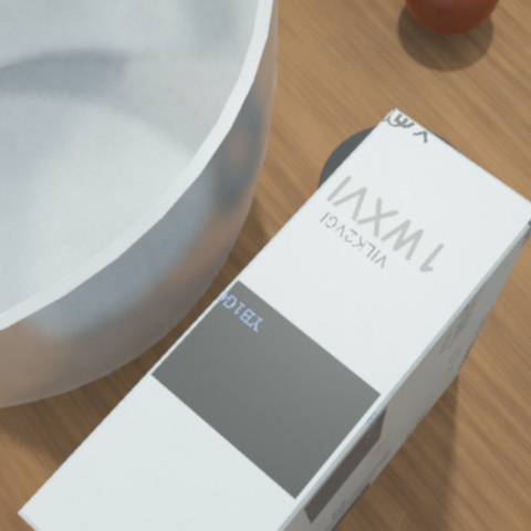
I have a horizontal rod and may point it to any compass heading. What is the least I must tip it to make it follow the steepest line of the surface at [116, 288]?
around 88 degrees
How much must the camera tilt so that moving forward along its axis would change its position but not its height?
around 68 degrees
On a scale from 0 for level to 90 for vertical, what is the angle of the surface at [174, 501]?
around 0 degrees
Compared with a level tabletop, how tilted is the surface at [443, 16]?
around 80 degrees
